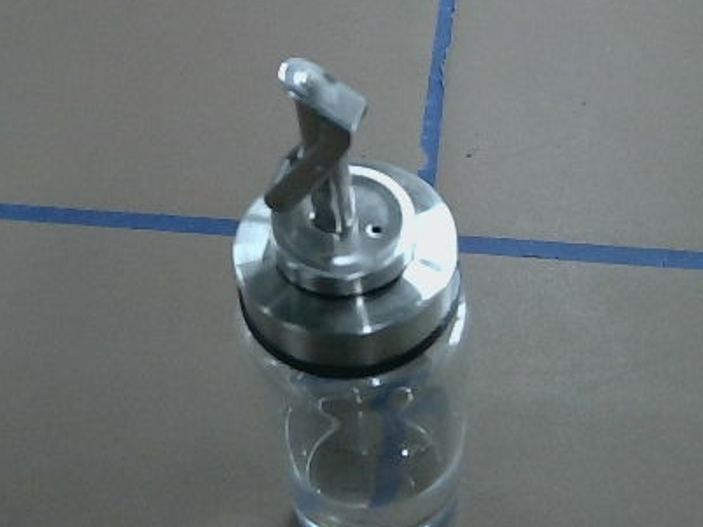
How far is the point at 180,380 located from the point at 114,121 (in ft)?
0.564

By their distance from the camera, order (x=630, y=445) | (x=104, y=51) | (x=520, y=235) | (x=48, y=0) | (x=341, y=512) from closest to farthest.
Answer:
1. (x=341, y=512)
2. (x=630, y=445)
3. (x=520, y=235)
4. (x=104, y=51)
5. (x=48, y=0)

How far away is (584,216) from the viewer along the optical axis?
0.391 meters

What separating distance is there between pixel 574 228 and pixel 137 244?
0.697 ft

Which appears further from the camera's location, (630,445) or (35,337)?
(35,337)

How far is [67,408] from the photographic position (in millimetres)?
347

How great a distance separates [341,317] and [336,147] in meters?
0.038

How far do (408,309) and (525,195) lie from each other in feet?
0.801

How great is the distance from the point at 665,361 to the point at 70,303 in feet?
0.876

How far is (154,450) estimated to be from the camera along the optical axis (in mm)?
333

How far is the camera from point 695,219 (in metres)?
0.386

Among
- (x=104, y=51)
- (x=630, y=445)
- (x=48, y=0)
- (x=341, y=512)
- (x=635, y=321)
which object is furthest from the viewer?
(x=48, y=0)

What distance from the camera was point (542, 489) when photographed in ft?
1.031

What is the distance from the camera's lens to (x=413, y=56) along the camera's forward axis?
1.530ft

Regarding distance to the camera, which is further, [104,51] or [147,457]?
[104,51]

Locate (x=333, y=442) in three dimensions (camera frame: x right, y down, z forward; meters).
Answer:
(-0.005, 0.045, 0.207)

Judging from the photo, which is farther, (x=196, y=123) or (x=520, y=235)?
(x=196, y=123)

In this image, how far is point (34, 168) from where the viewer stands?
43.1cm

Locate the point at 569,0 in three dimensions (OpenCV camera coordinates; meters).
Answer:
(0.133, -0.161, 0.489)

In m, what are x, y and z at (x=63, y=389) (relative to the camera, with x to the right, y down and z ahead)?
(-0.124, 0.054, 0.352)

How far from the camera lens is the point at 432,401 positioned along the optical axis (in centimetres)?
20.6

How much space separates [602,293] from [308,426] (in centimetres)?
20.5

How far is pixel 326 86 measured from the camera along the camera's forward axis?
0.149m
